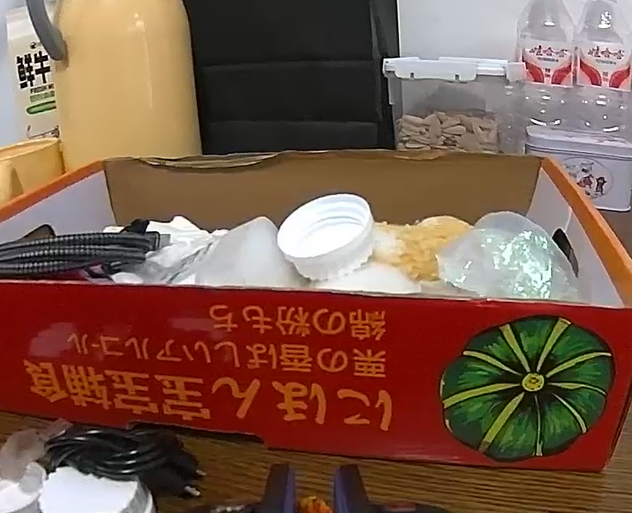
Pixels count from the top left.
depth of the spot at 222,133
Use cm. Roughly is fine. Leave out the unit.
64
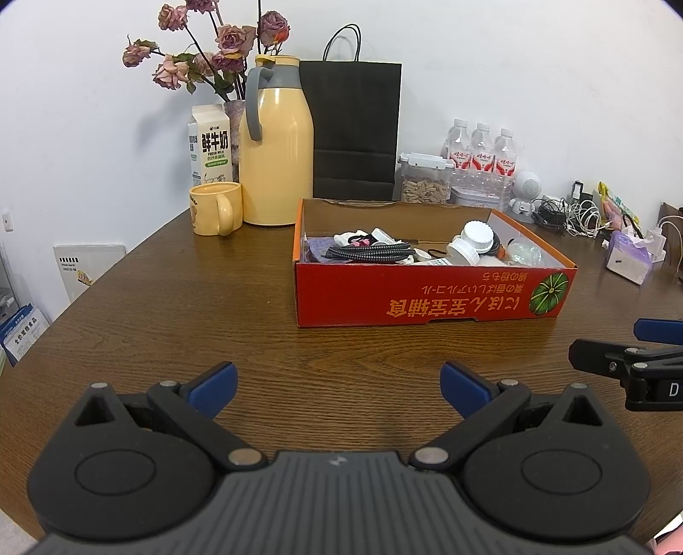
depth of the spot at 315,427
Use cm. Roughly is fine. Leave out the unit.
21
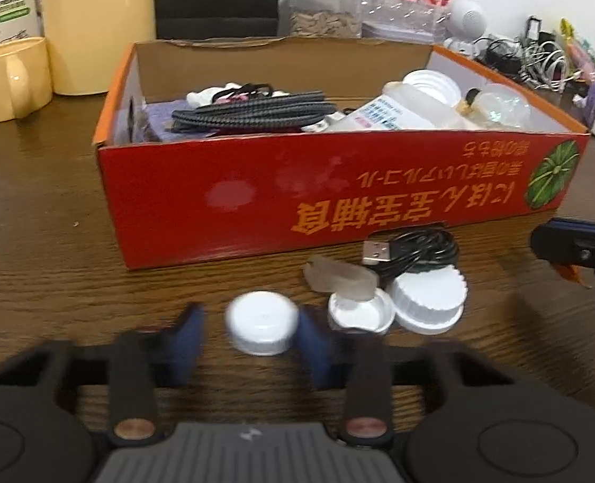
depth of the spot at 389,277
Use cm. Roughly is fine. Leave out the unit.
18
